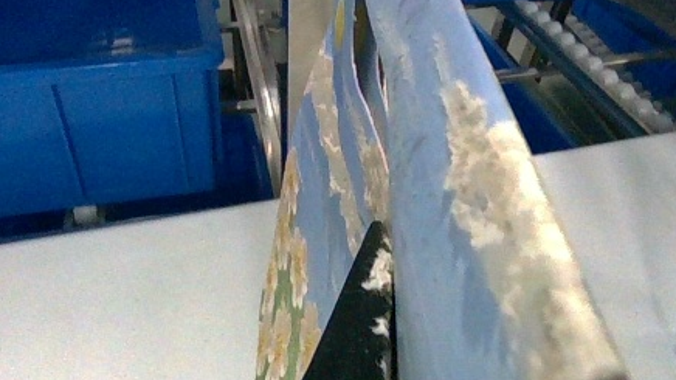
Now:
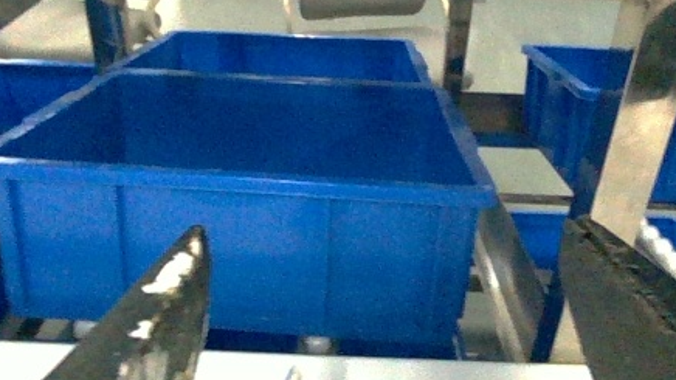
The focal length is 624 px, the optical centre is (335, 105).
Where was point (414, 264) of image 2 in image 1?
[158, 128]
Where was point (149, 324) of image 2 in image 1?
on the gripper
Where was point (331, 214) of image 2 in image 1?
[58, 98]
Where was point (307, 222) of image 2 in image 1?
[35, 109]
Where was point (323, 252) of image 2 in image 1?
[61, 134]
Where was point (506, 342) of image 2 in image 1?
[277, 169]
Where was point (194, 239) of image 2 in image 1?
on the gripper
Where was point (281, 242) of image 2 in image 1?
[14, 133]
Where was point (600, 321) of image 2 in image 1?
on the gripper
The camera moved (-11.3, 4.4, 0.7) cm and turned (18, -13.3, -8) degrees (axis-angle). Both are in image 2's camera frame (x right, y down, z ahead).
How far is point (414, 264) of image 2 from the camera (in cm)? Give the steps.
Same point in image 1: (158, 128)
Lens distortion: small
Corrected for the turn = (158, 128) rotated by (-18, 13.3, 8) degrees = (287, 313)
Disparity in x = 287 - 414 = -127 px
Pixels from centre = 287 - 335 = -48 px
Depth = (focal length * move right - pixels from centre * move ahead) / disparity = (624 * (-11.3) - (-48) * 0.7) / (-127) = (-7051.2 - (-33.6)) / (-127) = -7017.6 / (-127) = 55.3 cm
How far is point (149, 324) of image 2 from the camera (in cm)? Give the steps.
Same point in image 1: it moves with the camera, so can't triangulate
Depth by eye ≈ 7.2 cm
